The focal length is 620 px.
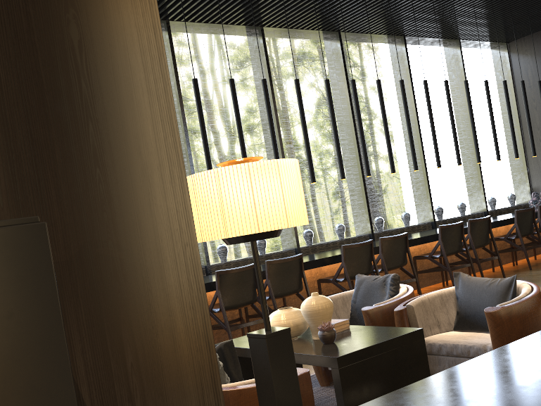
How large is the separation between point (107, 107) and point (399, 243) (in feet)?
19.1

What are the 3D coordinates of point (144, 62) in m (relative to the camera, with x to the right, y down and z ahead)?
(-0.34, -0.38, 1.71)

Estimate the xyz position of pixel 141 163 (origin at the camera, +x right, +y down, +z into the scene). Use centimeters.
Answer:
(-34, -10, 166)

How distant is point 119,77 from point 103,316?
627 mm

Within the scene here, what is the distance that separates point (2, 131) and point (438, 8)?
29.8 feet

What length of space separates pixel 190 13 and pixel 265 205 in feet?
21.5

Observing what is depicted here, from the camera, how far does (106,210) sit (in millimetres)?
1584

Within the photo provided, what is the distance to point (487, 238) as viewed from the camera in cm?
817

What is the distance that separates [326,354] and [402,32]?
28.5 feet

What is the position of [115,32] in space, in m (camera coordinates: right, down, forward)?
(-0.41, -0.45, 1.67)

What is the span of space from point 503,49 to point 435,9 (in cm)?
363

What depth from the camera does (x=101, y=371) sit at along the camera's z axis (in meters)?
1.52

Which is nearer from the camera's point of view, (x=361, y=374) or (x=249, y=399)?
(x=249, y=399)

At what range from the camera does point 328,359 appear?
2726mm

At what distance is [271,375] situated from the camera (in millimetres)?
1913

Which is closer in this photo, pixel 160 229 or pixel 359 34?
pixel 160 229

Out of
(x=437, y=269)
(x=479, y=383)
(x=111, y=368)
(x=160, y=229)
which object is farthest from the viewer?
(x=437, y=269)

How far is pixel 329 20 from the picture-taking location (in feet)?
30.1

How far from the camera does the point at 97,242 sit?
5.11ft

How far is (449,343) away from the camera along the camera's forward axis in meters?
3.40

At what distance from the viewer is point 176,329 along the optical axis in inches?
65.1

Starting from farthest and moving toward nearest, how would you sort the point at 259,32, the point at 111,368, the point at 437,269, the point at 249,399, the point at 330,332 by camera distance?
the point at 259,32 → the point at 437,269 → the point at 330,332 → the point at 249,399 → the point at 111,368

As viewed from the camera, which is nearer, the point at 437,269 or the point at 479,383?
the point at 479,383
